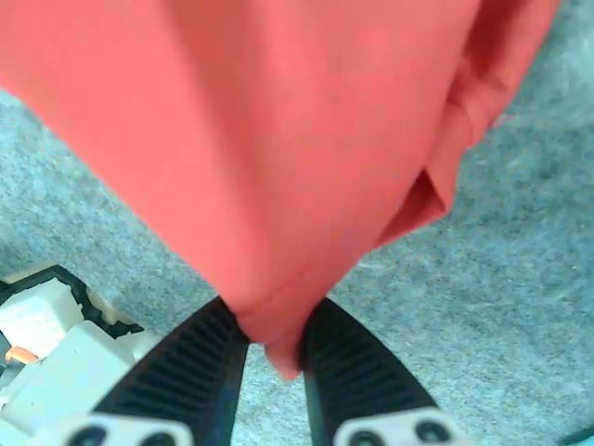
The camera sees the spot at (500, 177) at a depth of 13.0 centimetres.
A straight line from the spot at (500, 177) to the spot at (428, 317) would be 6.8 centimetres long.
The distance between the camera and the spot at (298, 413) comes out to 24.4 centimetres.
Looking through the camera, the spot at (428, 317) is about 17.2 centimetres away.
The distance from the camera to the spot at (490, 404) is 19.3 centimetres.
